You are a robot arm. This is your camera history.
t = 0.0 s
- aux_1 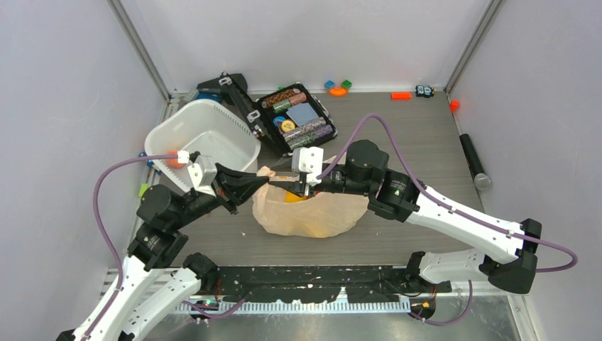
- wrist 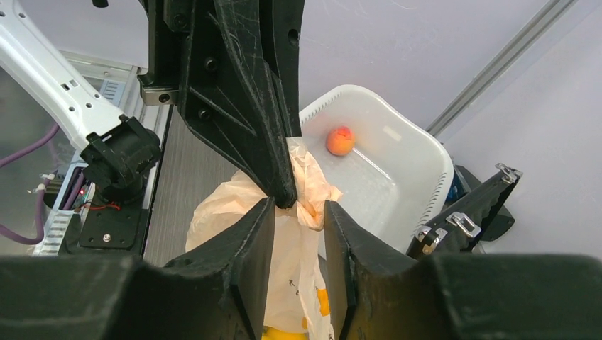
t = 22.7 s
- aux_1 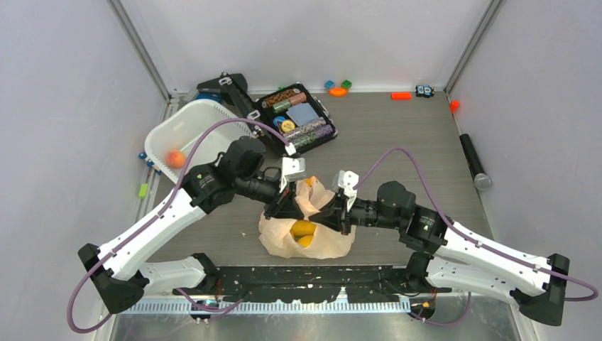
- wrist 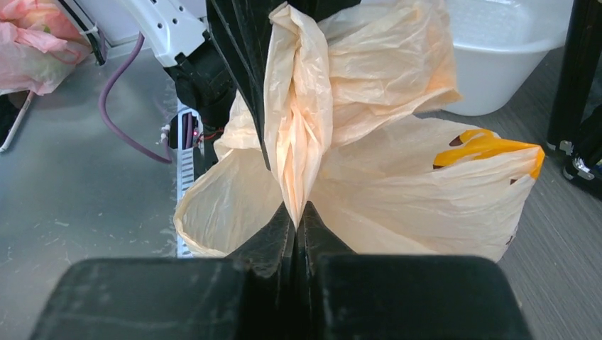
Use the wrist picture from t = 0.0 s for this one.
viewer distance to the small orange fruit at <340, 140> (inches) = 26.9
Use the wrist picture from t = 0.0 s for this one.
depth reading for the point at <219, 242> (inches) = 3.6
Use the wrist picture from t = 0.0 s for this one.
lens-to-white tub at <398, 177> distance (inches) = 27.9
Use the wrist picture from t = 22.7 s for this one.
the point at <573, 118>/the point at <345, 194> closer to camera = point at <345, 194>
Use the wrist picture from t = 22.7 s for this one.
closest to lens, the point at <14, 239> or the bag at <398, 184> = bag at <398, 184>
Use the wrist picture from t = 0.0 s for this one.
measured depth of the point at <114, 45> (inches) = 24.3
